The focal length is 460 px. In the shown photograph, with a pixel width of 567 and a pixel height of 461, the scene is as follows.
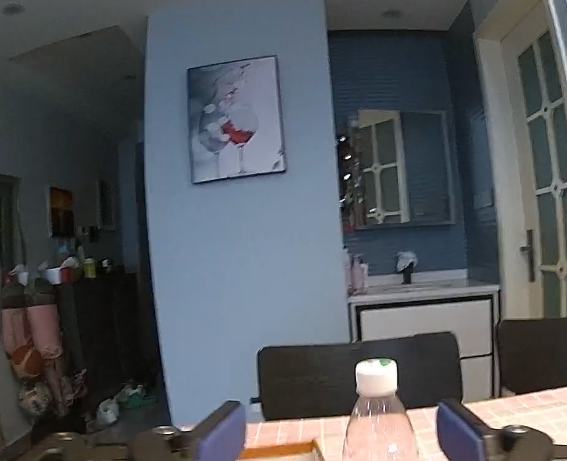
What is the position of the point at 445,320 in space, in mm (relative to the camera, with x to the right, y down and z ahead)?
(779, 425, 2097)

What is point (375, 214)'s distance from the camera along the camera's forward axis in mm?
2670

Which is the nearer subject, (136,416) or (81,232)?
(136,416)

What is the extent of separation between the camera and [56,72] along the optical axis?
2876 millimetres

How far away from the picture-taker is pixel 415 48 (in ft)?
8.929

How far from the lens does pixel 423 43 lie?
2.721 metres

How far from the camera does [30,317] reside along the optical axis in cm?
263.4

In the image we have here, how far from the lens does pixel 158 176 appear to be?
2.164 meters

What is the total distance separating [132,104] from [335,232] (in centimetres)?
256.0

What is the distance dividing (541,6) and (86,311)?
3.173m

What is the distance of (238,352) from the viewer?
2.102 m

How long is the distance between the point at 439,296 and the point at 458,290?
0.102 m

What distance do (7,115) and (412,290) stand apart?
2749mm

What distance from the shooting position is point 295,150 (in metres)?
2.123

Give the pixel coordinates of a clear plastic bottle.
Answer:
(380, 455)

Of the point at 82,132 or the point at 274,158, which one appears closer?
the point at 274,158

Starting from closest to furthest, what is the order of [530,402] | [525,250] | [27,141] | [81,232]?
[530,402], [525,250], [27,141], [81,232]

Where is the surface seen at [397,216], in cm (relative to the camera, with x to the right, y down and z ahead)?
(66.3, -9.1, 266.7)
